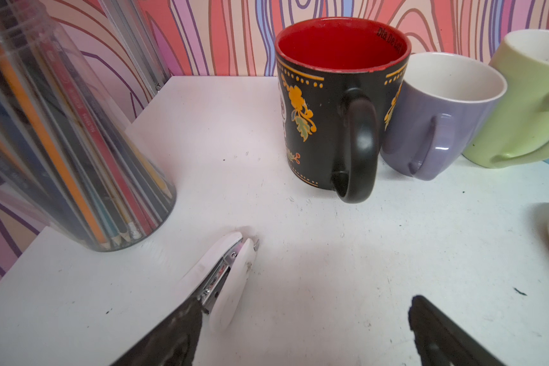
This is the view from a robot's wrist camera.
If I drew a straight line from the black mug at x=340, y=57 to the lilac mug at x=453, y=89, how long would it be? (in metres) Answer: About 0.118 metres, straight-line.
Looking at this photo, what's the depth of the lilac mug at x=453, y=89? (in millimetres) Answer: Somewhere near 216 millimetres.
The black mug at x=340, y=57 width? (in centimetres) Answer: Close to 9.0 centimetres.
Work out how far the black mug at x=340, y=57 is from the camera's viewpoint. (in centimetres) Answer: Roughly 21.5 centimetres from the viewpoint.
